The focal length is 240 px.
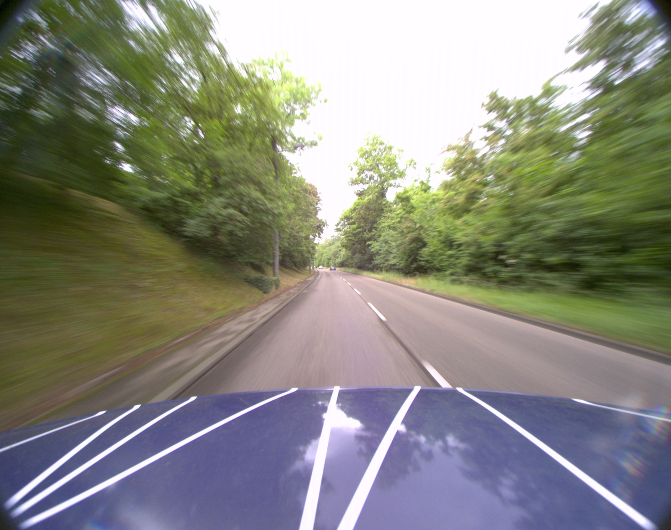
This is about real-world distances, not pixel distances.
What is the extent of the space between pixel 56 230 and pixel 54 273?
2.26 metres

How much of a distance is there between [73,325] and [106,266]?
250 centimetres

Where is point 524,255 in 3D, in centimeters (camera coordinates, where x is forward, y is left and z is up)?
(815, -649, 34)

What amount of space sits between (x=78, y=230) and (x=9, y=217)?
1.24m

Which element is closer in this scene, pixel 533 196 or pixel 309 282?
pixel 533 196

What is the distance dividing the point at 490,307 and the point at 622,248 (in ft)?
10.5

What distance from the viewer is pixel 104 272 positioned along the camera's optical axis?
566 centimetres

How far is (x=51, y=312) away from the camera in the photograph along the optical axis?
3936 mm

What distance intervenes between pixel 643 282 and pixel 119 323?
35.9 feet

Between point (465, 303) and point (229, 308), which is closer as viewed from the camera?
point (229, 308)

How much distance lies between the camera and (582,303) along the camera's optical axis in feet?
19.8

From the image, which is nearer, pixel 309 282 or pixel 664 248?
pixel 664 248

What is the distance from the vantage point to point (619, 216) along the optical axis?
17.5 feet

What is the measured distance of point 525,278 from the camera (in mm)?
8104

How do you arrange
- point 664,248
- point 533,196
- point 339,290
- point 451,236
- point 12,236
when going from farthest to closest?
point 339,290
point 451,236
point 533,196
point 664,248
point 12,236

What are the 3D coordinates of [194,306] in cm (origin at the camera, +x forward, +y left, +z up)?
(686, 404, -119)

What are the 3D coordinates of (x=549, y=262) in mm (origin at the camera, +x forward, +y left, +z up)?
(7124, -6412, 70)

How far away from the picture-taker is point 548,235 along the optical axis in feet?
21.7

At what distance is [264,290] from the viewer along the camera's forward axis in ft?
38.1

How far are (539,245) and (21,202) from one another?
14.6m

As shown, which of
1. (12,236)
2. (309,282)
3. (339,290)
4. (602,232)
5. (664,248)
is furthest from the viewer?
(309,282)

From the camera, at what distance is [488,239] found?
9010 mm

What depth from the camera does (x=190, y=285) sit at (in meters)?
8.04
